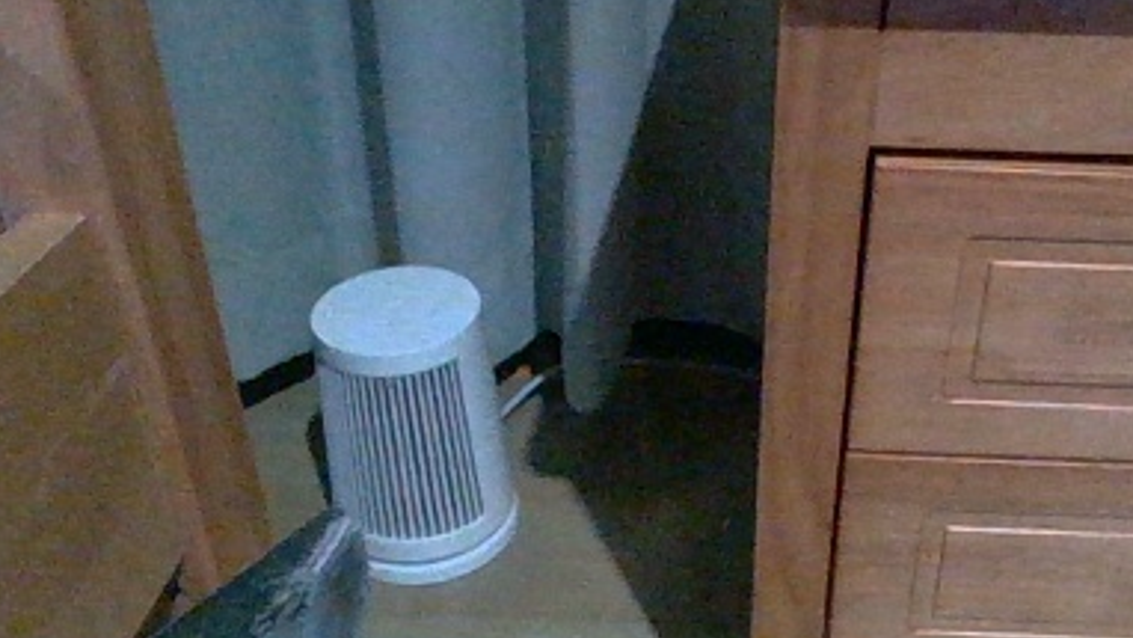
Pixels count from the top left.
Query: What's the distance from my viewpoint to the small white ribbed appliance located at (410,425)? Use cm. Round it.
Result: 79 centimetres
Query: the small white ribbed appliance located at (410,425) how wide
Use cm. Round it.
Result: 12 centimetres
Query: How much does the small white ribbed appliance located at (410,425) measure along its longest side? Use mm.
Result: 225 millimetres
